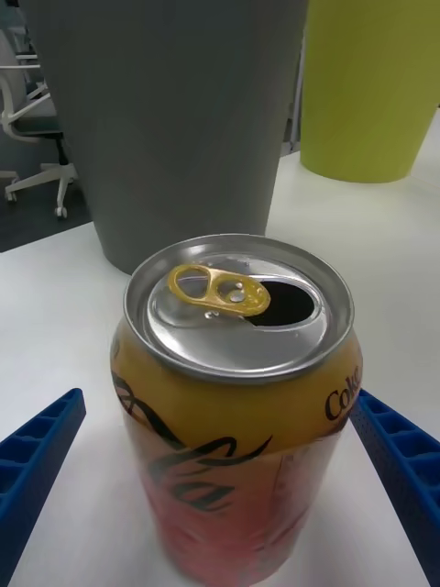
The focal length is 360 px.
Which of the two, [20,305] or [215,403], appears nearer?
[215,403]

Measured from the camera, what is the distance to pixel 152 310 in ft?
0.285

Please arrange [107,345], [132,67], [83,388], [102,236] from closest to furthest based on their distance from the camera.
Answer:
1. [132,67]
2. [83,388]
3. [107,345]
4. [102,236]

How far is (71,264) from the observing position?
0.323 meters

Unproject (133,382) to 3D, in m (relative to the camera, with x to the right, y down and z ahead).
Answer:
(-0.019, 0.020, 0.081)

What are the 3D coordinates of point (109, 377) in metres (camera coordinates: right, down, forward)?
(-0.069, 0.051, 0.226)

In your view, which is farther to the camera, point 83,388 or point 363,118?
point 363,118

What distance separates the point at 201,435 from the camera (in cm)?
7.4

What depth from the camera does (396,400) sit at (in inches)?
8.47

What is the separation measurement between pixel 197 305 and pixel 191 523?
0.219 ft

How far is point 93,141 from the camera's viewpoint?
23.3 cm

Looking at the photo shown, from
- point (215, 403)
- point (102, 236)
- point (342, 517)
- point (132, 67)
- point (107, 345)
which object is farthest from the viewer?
point (102, 236)

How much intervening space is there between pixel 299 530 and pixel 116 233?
0.230 m

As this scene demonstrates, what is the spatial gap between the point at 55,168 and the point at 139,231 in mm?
2247

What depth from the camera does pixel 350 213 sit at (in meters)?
0.412

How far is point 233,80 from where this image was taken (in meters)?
0.210

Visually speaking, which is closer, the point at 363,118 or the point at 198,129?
the point at 198,129

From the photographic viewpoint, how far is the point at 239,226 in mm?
288

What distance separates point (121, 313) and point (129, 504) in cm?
13.9

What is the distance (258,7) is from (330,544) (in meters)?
0.268

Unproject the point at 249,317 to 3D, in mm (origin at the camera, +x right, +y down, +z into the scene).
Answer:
(7, 5, 86)

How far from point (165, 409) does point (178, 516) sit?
0.051 m

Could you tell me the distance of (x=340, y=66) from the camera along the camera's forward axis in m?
0.405
